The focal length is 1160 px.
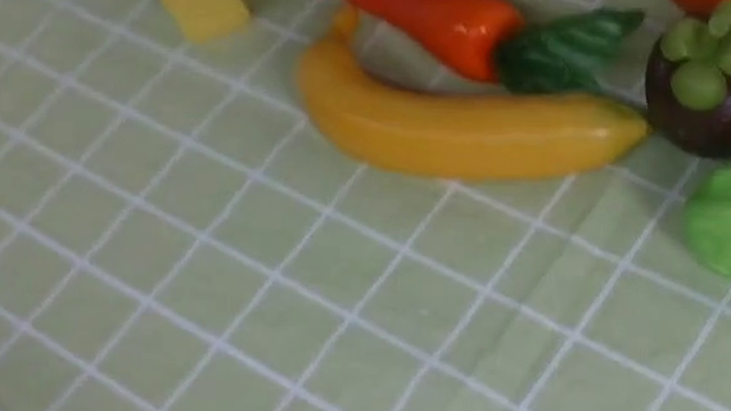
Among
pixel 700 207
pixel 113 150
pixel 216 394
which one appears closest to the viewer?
pixel 700 207

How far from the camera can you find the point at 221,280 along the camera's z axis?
557 mm

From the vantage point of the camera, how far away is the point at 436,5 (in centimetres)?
55.0

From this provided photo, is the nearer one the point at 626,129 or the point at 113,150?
the point at 626,129

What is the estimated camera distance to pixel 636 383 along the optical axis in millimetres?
451

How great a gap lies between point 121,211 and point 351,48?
0.139m

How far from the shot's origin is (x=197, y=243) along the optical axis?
57.6cm

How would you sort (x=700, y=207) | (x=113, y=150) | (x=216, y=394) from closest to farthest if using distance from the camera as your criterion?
(x=700, y=207)
(x=216, y=394)
(x=113, y=150)

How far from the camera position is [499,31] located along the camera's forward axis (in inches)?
20.94

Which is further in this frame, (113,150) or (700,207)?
(113,150)

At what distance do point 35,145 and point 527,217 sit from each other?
0.280 m

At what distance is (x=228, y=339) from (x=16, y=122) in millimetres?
207

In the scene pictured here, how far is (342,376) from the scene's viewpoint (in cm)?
50.3

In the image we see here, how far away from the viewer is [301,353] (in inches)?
20.38

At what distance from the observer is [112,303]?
0.573 metres

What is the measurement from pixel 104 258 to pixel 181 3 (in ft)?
0.459

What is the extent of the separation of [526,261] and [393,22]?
0.474 feet

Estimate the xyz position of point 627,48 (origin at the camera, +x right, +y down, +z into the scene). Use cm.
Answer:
(12.2, -7.5, 54.5)

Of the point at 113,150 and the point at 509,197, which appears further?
the point at 113,150

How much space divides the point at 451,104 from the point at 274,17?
164 mm

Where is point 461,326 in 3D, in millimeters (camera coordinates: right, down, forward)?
(40, 51, 495)

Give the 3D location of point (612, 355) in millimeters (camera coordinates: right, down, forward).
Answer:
(99, 60, 461)

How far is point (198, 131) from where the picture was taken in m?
0.619
